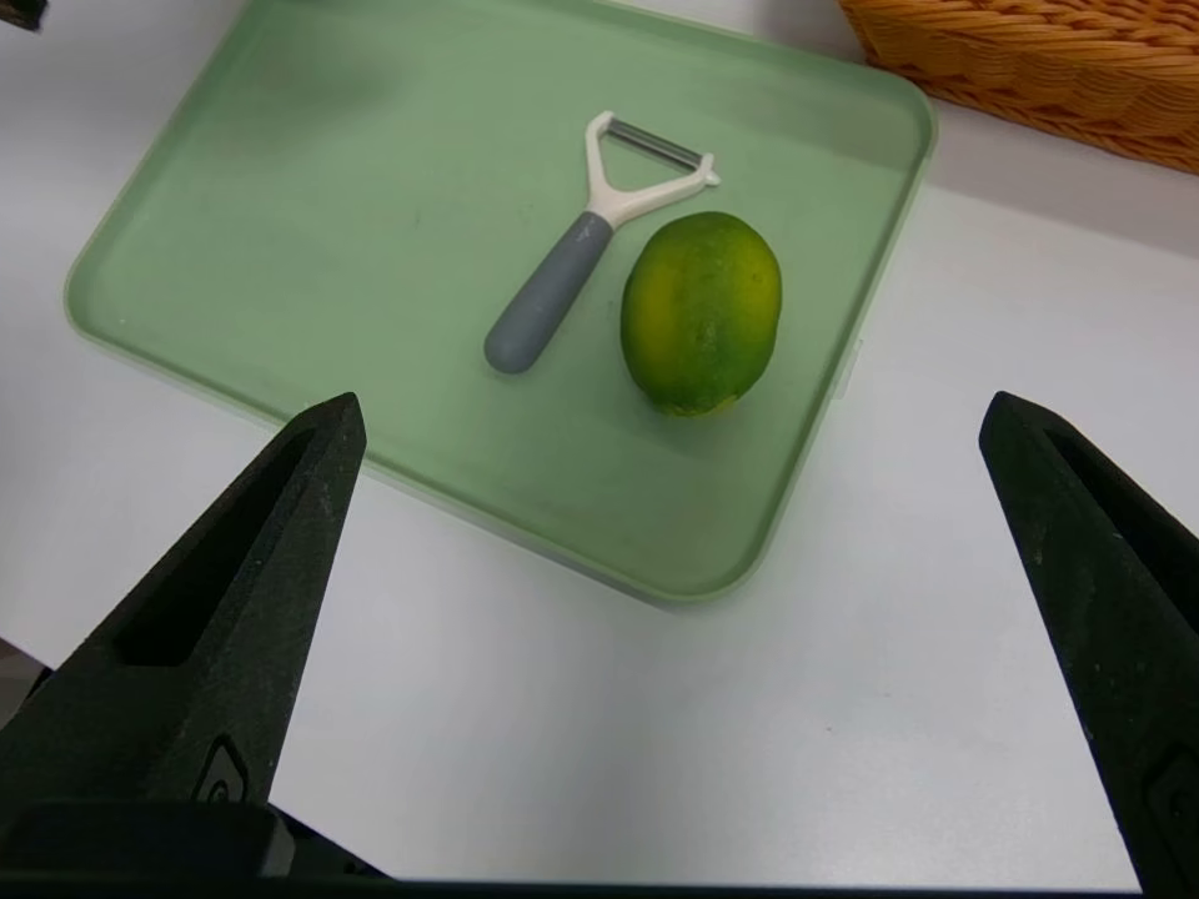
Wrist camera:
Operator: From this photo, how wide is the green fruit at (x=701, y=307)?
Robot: approx. 6.0 cm
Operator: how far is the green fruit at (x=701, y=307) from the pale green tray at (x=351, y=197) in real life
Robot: approx. 21.7 cm
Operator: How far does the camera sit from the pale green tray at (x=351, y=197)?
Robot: approx. 41.8 cm
